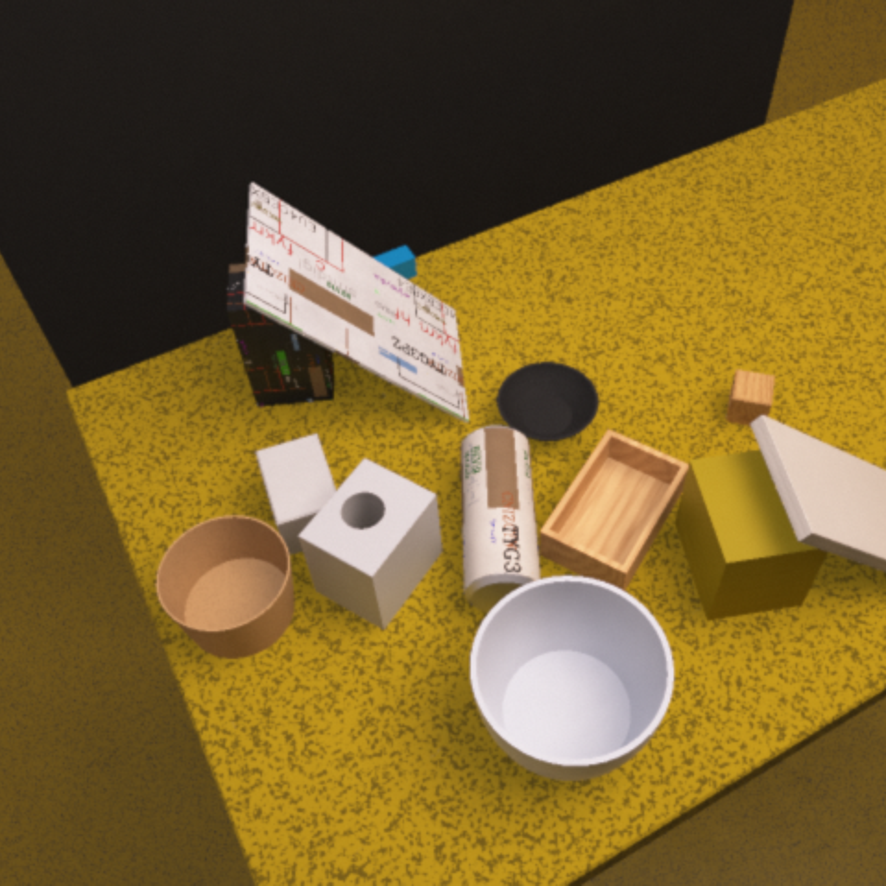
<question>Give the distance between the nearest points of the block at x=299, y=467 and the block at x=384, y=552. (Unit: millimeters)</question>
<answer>7</answer>
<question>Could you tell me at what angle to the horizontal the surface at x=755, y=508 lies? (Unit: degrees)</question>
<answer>0</answer>
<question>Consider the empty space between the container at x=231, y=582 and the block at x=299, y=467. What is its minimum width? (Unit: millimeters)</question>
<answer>8</answer>
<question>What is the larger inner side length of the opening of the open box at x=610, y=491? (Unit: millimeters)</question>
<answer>98</answer>
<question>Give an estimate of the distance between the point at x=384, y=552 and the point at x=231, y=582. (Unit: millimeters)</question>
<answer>137</answer>
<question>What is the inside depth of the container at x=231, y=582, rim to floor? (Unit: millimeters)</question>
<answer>47</answer>
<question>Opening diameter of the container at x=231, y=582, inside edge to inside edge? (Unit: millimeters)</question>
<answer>86</answer>
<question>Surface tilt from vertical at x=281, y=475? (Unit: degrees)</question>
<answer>90</answer>
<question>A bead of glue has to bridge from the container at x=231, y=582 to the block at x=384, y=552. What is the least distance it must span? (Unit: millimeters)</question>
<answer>10</answer>
